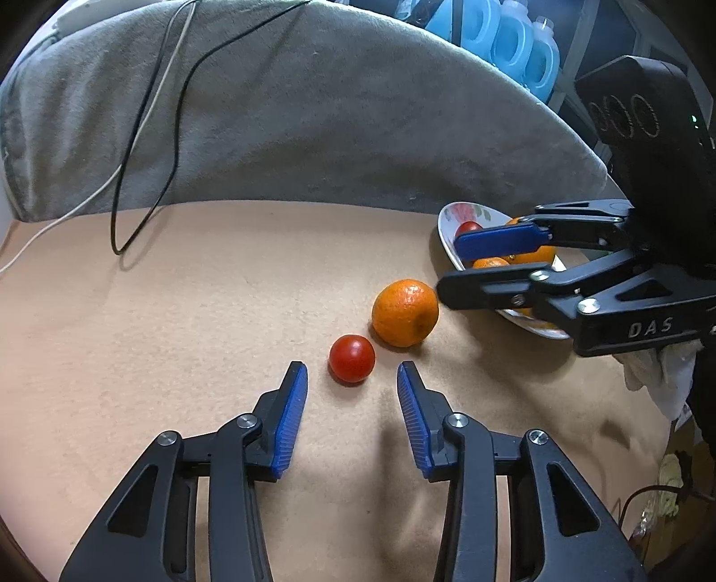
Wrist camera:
From this vantage point, how far off is the grey blanket @ <336, 104> (cm)? Leave out the unit.
Answer:
18.2
gripper aperture needed for the small red tomato @ <351, 358> (cm)? Leave out the unit.
Answer:
2.4
What distance is the small red tomato @ <351, 358> from the camera at (cm)? Leave out the unit.
Answer:
13.4
